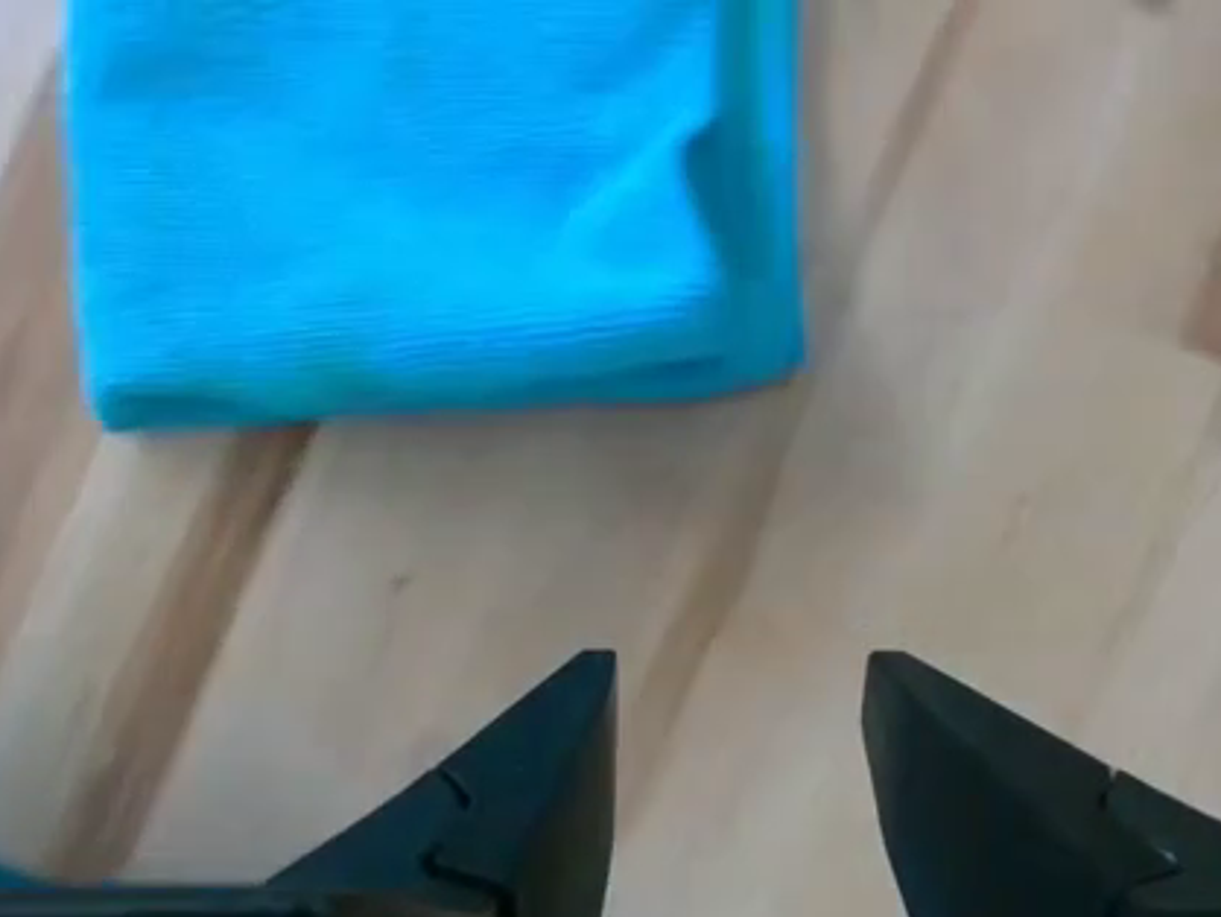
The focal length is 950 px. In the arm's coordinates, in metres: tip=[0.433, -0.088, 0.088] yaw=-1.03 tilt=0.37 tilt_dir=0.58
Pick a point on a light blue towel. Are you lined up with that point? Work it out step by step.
Light blue towel: pixel (433, 202)
Going straight down, the gripper lands at: (725, 633)
Error right in the picture ≈ -0.060 m
Error up in the picture ≈ 0.089 m
Picture right, in the arm's axes = (cos(yaw), sin(yaw)) = (cos(-1.03), sin(-1.03)) = (0.515, -0.857)
Picture up, in the arm's axes = (-sin(yaw), cos(yaw)) = (0.857, 0.515)
Move = error right × picture right + error up × picture up = -0.060 × (0.515, -0.857) + 0.089 × (0.857, 0.515) = (0.045, 0.097) m
Target = tip + move = (0.433, -0.088) + (0.045, 0.097) = (0.478, 0.009) m
Distance to move = √(0.045² + 0.097²) = 0.107 m
Lined up (within 0.02 m)? 0.107 ≥ 0.02, so no
